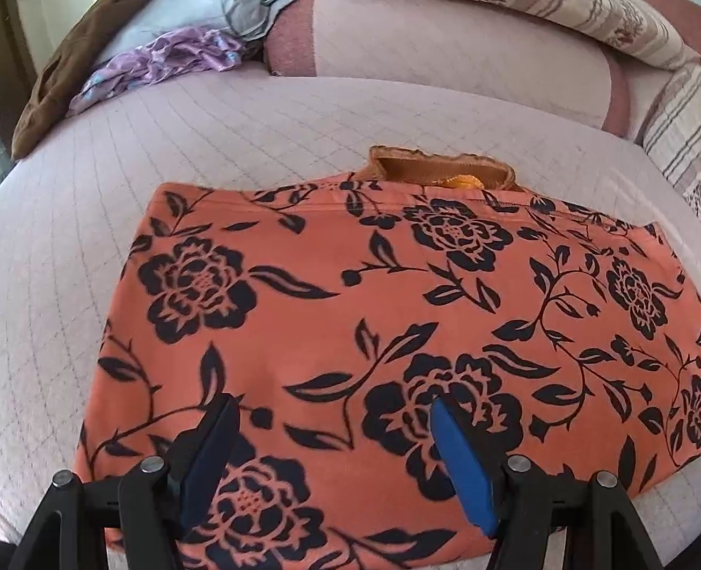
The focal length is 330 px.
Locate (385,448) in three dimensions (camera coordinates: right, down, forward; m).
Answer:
(0.017, 0.074, 0.138)

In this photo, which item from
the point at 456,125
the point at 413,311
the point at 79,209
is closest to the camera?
the point at 413,311

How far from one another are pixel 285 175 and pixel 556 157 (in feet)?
1.206

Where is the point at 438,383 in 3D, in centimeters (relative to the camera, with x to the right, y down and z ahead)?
(4.5, 4.9, 15.9)

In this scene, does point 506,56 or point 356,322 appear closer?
point 356,322

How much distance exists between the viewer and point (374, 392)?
0.156 m

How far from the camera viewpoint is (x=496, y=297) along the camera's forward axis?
0.640 feet

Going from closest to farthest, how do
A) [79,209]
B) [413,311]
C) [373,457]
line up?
1. [373,457]
2. [413,311]
3. [79,209]

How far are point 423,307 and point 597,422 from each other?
129mm

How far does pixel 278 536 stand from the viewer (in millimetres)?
110

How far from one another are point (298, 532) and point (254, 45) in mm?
715

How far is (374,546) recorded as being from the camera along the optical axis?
0.108 m

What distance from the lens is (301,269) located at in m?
0.200

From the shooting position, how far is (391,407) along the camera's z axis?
0.496ft

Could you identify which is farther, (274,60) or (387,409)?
(274,60)

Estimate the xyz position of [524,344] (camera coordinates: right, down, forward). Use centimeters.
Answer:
(10.3, 3.3, 17.5)

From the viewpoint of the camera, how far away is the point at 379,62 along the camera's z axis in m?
0.503

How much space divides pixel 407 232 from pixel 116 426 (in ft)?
0.710

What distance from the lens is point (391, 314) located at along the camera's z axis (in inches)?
7.25

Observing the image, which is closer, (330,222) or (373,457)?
(373,457)

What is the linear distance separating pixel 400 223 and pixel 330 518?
19.0cm

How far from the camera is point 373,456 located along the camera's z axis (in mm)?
136

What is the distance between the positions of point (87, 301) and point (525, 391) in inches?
12.19
